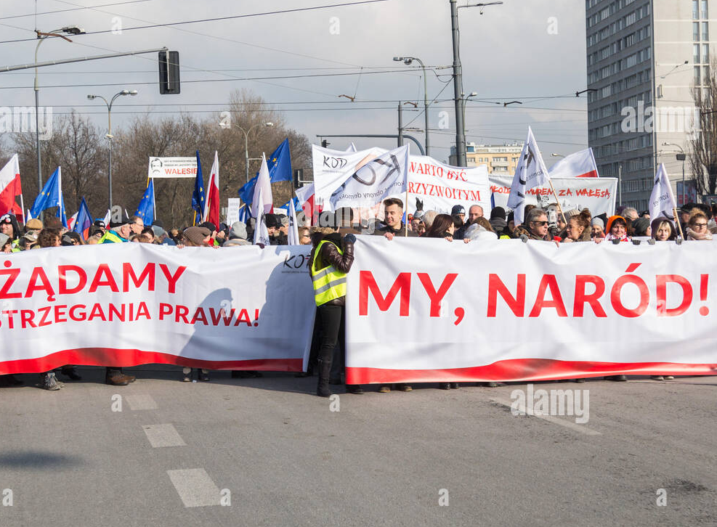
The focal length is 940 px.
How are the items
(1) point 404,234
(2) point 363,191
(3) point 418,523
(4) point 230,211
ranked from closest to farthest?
(3) point 418,523 → (1) point 404,234 → (2) point 363,191 → (4) point 230,211

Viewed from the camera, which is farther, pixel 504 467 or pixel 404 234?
pixel 404 234

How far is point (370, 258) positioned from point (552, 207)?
948cm

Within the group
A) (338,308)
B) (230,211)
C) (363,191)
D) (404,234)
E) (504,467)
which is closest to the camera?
(504,467)

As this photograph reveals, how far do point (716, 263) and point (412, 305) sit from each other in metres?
3.42

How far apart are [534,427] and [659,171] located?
7.92 meters

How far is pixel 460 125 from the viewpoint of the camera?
2088 centimetres

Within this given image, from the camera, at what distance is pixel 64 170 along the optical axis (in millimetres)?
61613

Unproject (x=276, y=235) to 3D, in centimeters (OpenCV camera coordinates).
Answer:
(-123, -42, 1404)

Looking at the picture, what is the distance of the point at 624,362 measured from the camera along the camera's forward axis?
990 centimetres

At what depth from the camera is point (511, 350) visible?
970 cm

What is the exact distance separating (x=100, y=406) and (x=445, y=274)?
11.9ft

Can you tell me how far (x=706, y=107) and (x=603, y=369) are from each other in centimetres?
6396

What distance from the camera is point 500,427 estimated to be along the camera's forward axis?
7.65m

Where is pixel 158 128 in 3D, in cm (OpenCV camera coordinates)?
(-1434, -969, 6684)

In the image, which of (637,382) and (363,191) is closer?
(637,382)

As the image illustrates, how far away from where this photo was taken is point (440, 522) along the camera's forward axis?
509cm

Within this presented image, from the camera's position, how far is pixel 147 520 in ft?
16.8

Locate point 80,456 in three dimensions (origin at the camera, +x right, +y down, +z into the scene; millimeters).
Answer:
(-1961, 1368, 6625)

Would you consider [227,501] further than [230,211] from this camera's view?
No

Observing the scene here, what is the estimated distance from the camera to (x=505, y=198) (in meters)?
20.6

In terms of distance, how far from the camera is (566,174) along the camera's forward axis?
1949 centimetres

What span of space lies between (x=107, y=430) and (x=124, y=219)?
10199mm
